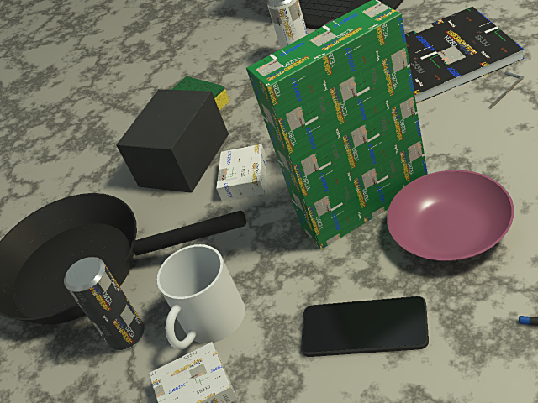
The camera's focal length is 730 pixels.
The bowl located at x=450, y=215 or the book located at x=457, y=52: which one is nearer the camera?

The bowl.

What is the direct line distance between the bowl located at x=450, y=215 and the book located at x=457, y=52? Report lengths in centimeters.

34.9 centimeters.

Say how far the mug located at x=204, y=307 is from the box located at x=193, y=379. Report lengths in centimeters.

8.4 centimeters.

